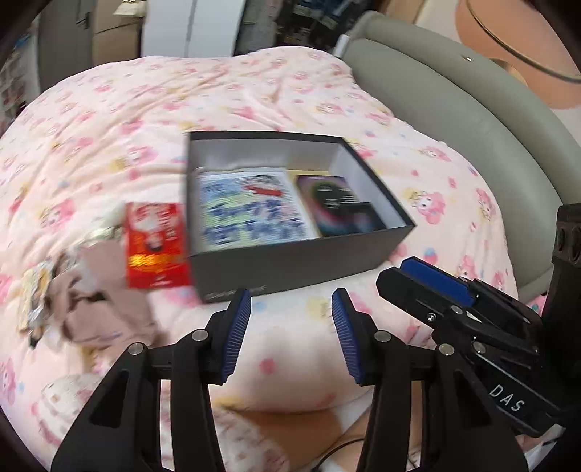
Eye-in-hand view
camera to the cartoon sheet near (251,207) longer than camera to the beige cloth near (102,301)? yep
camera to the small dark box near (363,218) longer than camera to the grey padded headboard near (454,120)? nope
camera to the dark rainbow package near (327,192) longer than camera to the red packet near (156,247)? yep
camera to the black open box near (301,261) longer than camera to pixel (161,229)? nope
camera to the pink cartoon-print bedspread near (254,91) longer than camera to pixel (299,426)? yep
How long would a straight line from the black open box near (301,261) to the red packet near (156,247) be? approximately 194 mm
